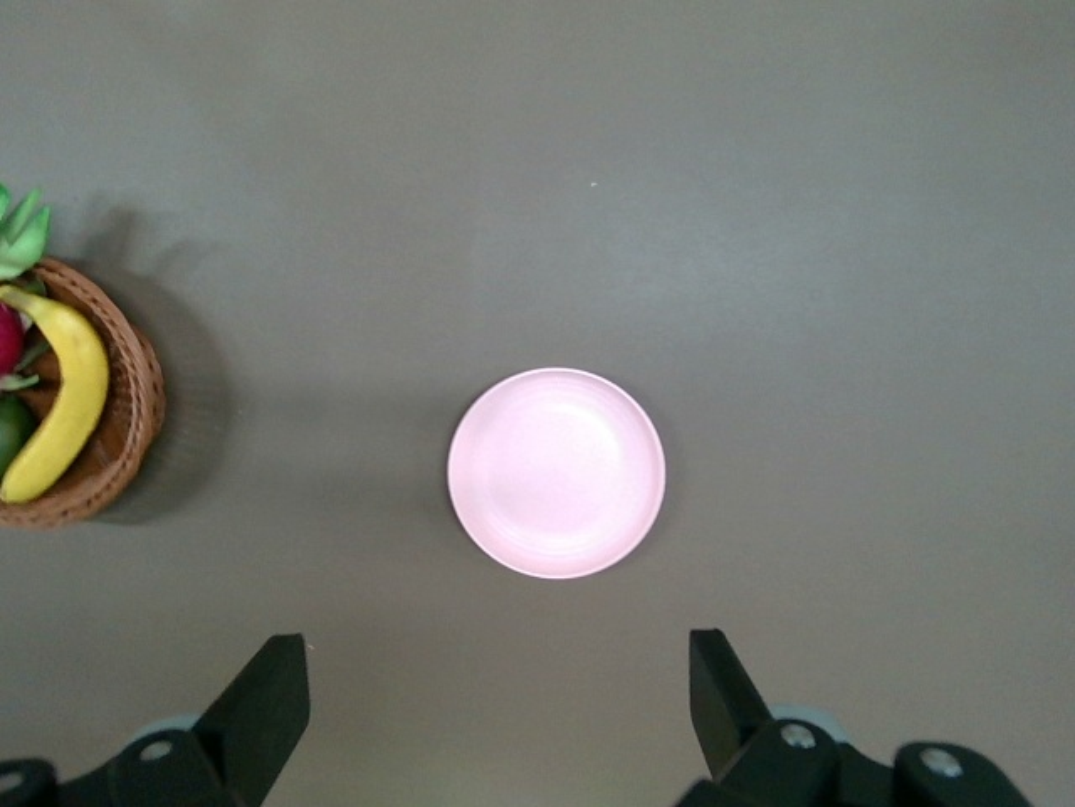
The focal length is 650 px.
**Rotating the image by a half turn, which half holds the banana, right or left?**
right

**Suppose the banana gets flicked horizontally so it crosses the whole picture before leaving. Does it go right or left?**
right

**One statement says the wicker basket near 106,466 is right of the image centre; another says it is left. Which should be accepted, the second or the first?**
the second

